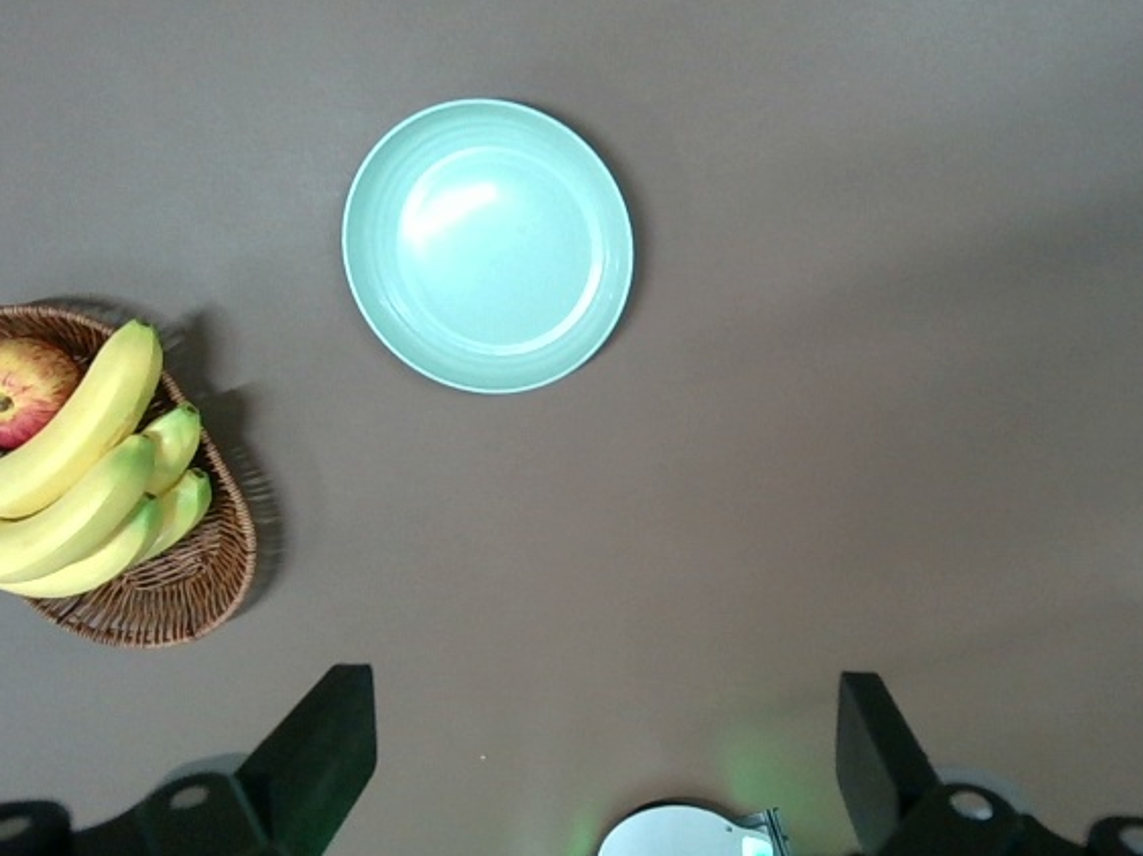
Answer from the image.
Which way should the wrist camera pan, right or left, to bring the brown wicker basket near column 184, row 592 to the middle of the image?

Left

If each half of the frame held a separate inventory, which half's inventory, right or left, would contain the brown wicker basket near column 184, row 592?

Left

